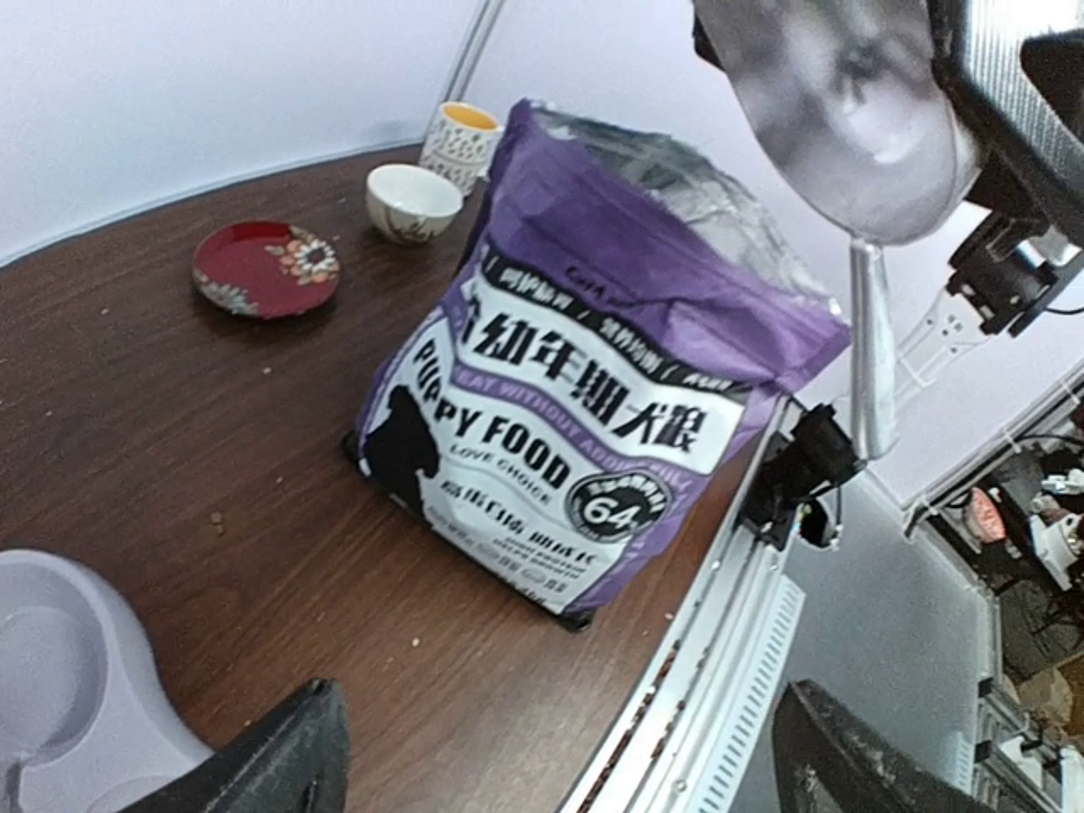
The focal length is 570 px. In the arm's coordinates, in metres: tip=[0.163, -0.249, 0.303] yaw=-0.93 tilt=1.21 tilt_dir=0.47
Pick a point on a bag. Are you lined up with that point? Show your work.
Bag: pixel (627, 320)
Going straight down, the gripper lands at: (370, 802)
Offset right in the picture ≈ 0.051 m
Offset up in the picture ≈ 0.190 m
Picture right, in the arm's axes = (cos(yaw), sin(yaw)) = (cos(-0.93), sin(-0.93)) = (0.598, -0.802)
Picture up, in the arm's axes = (-sin(yaw), cos(yaw)) = (0.802, 0.598)
Move = offset right × picture right + offset up × picture up = 0.051 × (0.598, -0.802) + 0.190 × (0.802, 0.598) = (0.183, 0.073) m
Goal = tip + move = (0.163, -0.249) + (0.183, 0.073) = (0.346, -0.176) m
Length of the move = √(0.183² + 0.073²) = 0.197 m
Lined up (within 0.02 m)? 0.197 ≥ 0.02, so no
